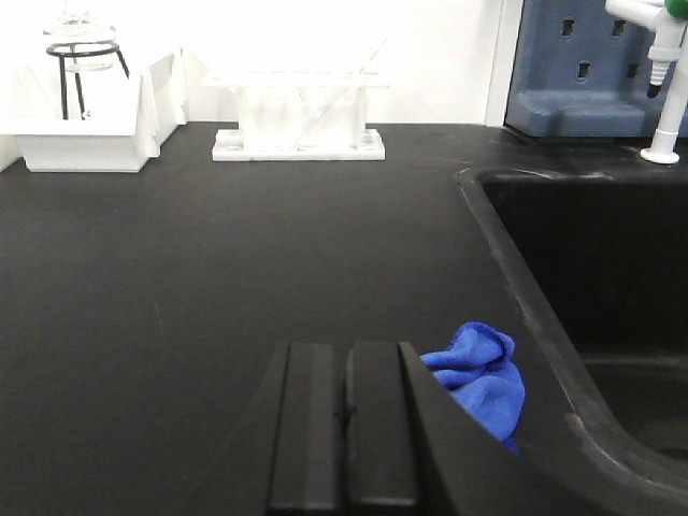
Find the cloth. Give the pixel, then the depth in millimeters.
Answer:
(481, 374), 327 millimeters

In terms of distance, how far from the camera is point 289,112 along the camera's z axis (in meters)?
0.687

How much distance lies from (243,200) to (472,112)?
430 millimetres

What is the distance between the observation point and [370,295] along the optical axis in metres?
0.429

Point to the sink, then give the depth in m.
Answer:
[586,290], 0.734 m

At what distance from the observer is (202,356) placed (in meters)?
0.364

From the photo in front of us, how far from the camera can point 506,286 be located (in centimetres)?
44.3

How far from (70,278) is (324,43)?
1.645ft

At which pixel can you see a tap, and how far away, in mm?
(658, 72), 518 mm

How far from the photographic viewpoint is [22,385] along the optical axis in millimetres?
339

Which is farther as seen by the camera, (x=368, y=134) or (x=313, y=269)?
(x=368, y=134)

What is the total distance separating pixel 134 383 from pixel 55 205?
30.5cm

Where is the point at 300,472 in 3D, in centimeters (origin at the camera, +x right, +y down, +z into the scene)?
(-0.6, 3.3, 7.6)

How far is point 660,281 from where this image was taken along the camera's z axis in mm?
729

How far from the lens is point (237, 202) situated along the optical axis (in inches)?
22.61

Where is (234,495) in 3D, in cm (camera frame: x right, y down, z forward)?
(-1.4, 3.3, 7.0)

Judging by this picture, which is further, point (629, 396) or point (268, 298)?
point (629, 396)

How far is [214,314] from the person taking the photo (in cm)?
40.4

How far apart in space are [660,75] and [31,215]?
0.629 meters
